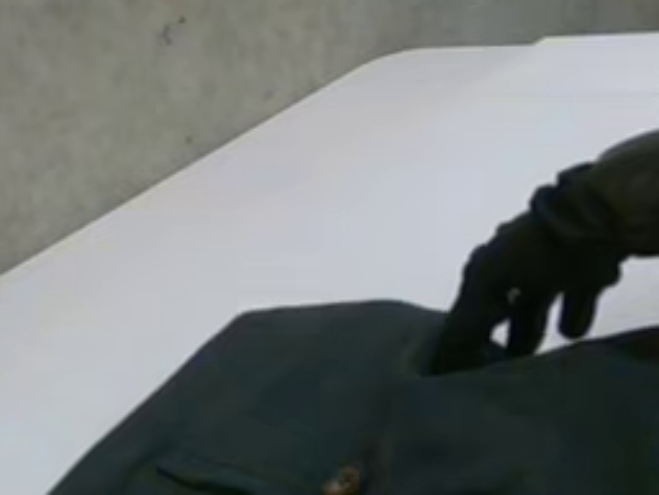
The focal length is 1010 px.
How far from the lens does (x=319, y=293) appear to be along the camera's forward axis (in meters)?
0.54

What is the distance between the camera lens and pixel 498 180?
0.61 m

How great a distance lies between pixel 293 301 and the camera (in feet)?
1.77

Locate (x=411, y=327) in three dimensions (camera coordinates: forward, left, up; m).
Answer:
(0.390, -0.031, -0.029)

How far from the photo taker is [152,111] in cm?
79.1

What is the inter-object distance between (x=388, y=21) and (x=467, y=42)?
5.08 inches

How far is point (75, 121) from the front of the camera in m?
0.74

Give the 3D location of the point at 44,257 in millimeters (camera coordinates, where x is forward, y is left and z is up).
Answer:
(722, 203, -6)

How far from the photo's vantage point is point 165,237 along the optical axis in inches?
27.10

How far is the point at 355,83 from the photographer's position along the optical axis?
2.960ft

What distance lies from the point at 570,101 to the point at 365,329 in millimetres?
363

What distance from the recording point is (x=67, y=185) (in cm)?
74.5

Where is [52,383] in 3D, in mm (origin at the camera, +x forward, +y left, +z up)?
(537, 145, -70)

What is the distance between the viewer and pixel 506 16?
1115mm

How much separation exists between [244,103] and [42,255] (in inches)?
9.01
